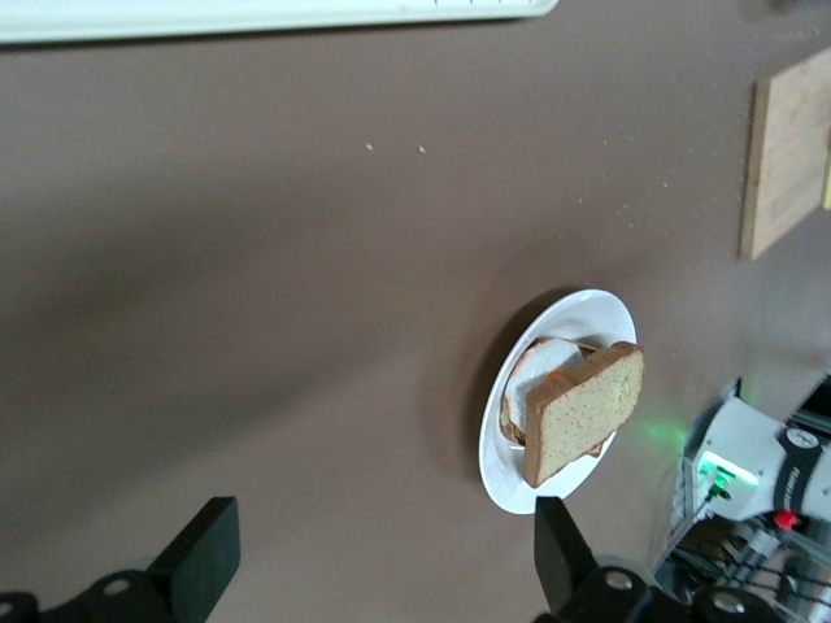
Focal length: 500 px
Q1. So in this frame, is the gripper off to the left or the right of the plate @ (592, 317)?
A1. left

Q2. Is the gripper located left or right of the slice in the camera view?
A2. left

